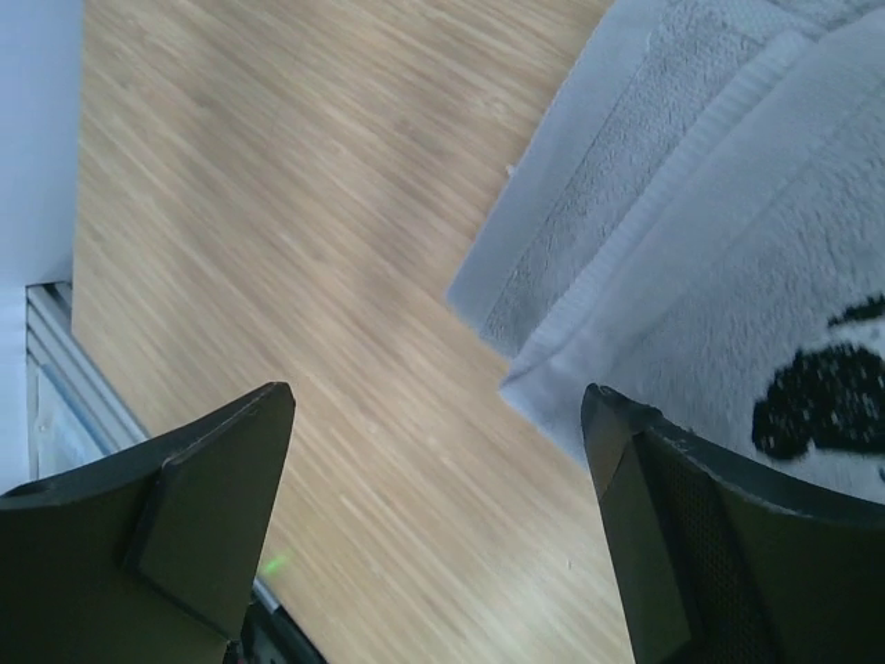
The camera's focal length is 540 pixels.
1. What is the lateral distance, with direction, from the gripper tips to the towel seen at (736, 300)?
(A) left: 7 cm
(B) right: 7 cm
B
2. Give the distance from the end effector fingertips to the black-and-white panda motif.
(A) 9 cm
(B) 14 cm
(C) 21 cm
A
3. Along the approach direction, how far is the towel seen at (736, 300) past the fingertips? Report lengths in centimeters. A rough figure will do.
1 cm
